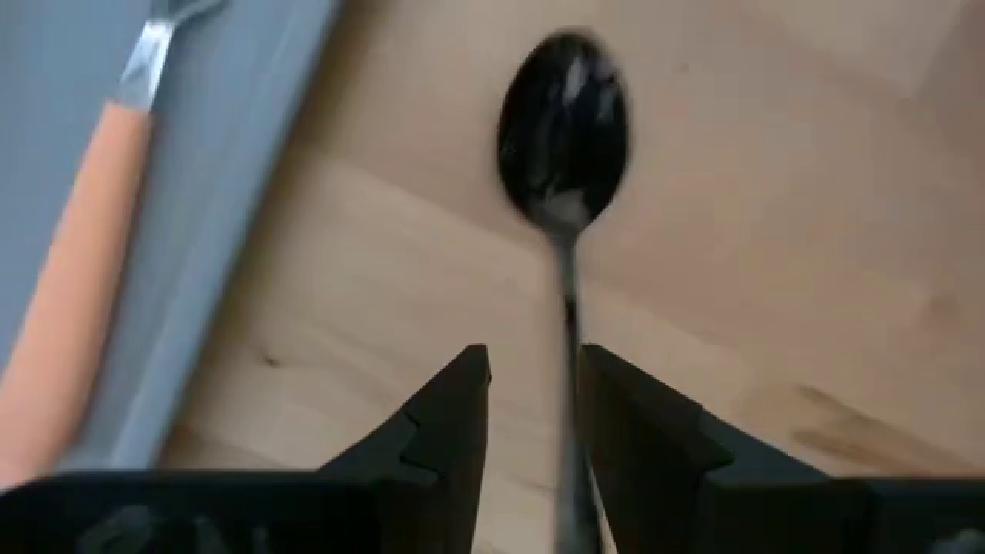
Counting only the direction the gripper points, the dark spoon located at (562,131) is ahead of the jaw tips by 0.050 m.
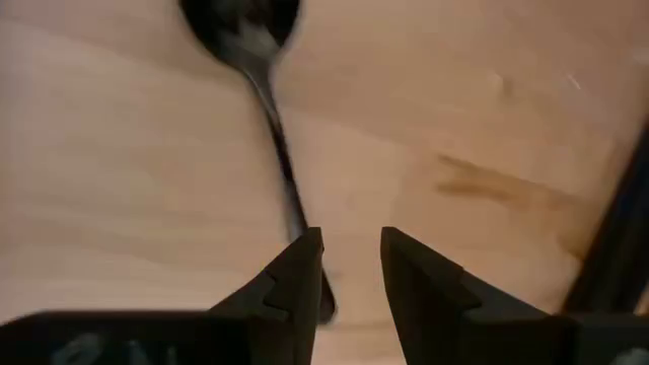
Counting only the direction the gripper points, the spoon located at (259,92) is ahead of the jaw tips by 0.023 m.
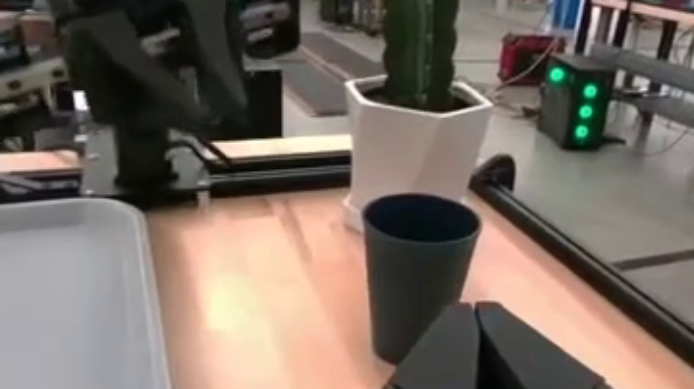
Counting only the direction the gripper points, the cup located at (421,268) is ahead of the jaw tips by 0.279 m.
